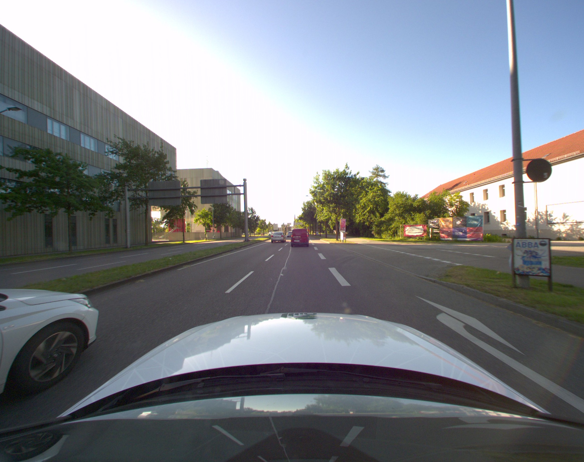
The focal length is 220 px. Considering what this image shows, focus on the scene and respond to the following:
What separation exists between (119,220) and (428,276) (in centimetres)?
4169

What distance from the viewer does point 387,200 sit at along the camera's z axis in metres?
40.7

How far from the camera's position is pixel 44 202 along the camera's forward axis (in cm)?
1765

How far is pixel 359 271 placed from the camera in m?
8.27

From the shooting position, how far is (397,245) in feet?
63.8

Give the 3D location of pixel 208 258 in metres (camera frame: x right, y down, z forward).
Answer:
(-4.97, 1.63, 12.40)

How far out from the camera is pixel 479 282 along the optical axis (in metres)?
5.70

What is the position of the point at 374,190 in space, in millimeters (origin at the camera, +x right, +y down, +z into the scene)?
(14656, -7166, 40812)

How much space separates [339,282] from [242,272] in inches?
150

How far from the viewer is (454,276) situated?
22.1ft

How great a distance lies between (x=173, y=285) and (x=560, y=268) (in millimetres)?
12476

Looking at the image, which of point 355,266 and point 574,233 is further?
point 574,233

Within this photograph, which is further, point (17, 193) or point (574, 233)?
point (574, 233)

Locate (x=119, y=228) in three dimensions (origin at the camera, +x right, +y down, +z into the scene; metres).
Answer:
(-27.36, -0.12, 33.87)

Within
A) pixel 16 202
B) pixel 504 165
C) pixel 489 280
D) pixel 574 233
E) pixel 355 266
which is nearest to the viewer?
pixel 489 280

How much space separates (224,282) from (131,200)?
3122cm

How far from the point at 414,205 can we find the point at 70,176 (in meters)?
39.4

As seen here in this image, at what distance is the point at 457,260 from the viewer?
10.2 meters

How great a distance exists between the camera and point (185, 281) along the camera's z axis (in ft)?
22.4

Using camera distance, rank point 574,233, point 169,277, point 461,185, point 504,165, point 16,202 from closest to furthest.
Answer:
point 169,277 < point 16,202 < point 574,233 < point 504,165 < point 461,185

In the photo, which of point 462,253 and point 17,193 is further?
point 17,193

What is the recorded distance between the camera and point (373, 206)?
39087 mm

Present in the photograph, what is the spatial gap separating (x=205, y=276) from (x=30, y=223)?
28.6 m
